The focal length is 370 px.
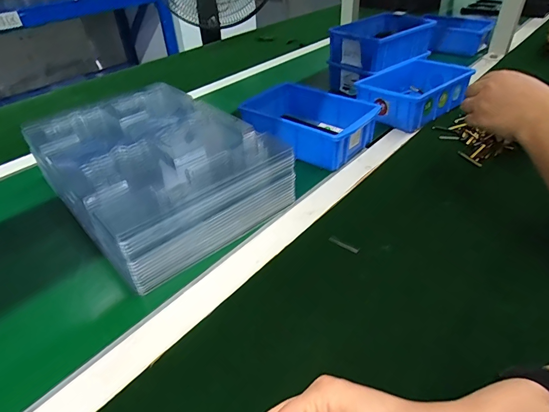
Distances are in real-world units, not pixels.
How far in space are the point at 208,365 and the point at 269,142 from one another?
10.62 inches

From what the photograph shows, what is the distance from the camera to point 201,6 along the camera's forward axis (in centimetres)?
132.2

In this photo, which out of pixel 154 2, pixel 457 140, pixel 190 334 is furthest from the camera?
pixel 154 2

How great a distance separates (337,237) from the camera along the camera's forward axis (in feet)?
1.411

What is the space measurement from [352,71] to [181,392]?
0.679 m

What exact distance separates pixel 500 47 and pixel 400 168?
2.791 feet

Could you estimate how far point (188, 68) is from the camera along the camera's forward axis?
55.11 inches

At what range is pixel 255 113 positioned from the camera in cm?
59.0

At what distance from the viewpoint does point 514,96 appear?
43.4 cm

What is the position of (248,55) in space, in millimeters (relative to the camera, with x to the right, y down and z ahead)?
(-90, -523, 1284)

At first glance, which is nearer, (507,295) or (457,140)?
(507,295)

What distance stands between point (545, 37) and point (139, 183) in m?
1.189

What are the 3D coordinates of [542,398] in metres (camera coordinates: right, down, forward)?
(0.159, 0.114, 0.219)

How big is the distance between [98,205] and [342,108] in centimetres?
40.8

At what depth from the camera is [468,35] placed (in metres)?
1.063

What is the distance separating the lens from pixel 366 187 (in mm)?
576

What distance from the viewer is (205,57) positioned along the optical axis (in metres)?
1.360

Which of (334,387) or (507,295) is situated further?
(507,295)

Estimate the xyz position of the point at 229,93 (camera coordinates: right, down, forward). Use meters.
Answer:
(-0.165, -0.408, 1.339)

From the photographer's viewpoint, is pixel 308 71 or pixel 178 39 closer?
pixel 308 71

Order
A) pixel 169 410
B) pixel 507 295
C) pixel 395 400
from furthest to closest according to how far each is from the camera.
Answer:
1. pixel 507 295
2. pixel 169 410
3. pixel 395 400

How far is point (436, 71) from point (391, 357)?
0.637m

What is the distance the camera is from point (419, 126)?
0.645 metres
